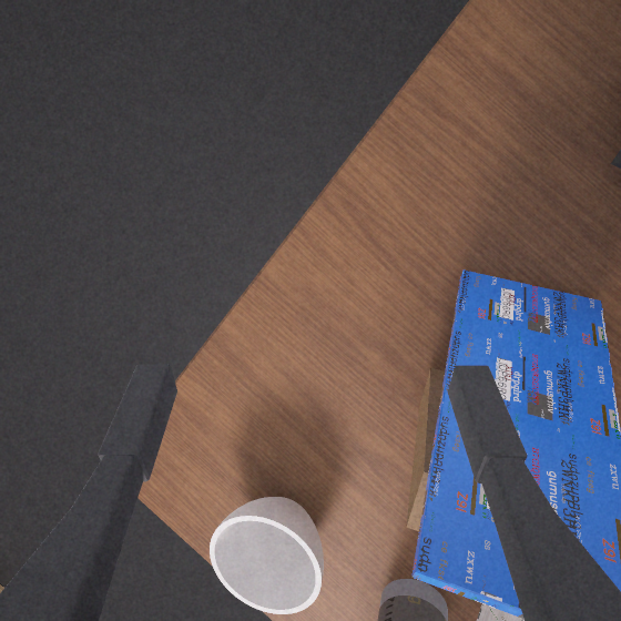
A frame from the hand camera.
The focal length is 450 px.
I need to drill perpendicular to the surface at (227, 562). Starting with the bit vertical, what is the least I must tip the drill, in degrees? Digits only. 79
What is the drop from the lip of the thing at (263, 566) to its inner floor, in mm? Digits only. 43
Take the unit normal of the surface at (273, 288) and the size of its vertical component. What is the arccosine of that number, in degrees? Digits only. 0
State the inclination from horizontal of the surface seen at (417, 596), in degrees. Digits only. 89
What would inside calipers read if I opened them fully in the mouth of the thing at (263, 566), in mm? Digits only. 78
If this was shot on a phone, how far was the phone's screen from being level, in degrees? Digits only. 23
